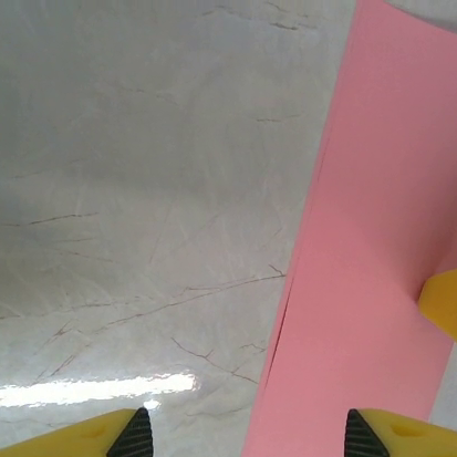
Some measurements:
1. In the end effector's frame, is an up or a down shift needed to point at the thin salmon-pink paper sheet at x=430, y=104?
Up
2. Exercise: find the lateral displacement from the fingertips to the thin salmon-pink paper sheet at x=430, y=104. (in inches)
Right: 3.0 in
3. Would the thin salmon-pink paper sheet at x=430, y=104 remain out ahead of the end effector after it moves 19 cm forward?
No
